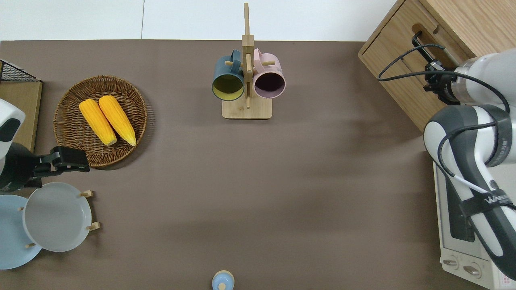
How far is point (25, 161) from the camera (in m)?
0.39
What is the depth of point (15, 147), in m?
0.39
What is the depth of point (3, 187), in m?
0.37
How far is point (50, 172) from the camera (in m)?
0.44
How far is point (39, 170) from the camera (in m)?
0.43
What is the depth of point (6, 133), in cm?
34.4
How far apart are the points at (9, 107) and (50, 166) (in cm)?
11.9
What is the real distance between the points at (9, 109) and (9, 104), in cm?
1.2
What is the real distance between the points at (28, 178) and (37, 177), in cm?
3.2
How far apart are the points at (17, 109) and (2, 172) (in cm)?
8.7
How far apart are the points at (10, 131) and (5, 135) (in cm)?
0.6
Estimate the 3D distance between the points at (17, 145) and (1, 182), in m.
0.06
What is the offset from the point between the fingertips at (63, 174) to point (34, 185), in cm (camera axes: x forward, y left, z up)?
-2.2, 3.7, -1.8
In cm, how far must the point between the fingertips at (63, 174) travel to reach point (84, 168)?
5.0
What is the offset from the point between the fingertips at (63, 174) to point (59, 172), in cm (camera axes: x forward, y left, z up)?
-6.7, -4.0, 1.0
